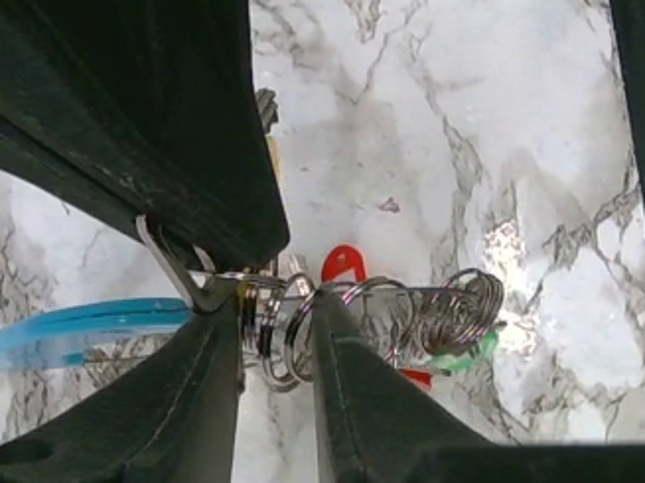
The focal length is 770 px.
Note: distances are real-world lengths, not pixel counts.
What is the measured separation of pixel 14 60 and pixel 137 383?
1.66 inches

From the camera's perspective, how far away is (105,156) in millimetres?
98

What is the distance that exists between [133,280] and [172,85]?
22.4cm

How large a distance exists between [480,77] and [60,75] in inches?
11.27

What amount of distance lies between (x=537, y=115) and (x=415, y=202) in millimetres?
69

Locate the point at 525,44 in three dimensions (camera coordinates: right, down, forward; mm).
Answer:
(93, -90, 352)

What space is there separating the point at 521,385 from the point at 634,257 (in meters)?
0.073

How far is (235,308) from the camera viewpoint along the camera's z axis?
13.7 cm

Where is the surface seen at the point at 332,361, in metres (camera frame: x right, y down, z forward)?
(0.001, 0.017, 0.108)

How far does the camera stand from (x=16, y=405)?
0.308m

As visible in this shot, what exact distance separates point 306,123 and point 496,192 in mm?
87

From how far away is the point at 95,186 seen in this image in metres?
0.106

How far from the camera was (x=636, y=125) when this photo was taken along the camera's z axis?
346mm

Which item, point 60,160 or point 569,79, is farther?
point 569,79

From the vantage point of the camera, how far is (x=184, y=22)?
113mm

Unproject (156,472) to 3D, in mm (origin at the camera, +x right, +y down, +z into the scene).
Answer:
(-14, 20, 68)

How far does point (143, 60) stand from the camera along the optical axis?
0.103 m

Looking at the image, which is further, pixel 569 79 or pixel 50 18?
pixel 569 79

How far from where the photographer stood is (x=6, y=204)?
1.084 ft

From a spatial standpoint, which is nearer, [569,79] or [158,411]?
[158,411]

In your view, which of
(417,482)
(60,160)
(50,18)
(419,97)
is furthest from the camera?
(419,97)

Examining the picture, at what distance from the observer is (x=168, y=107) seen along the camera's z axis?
10.7 centimetres

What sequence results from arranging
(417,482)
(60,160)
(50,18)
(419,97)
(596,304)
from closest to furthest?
(417,482), (50,18), (60,160), (596,304), (419,97)
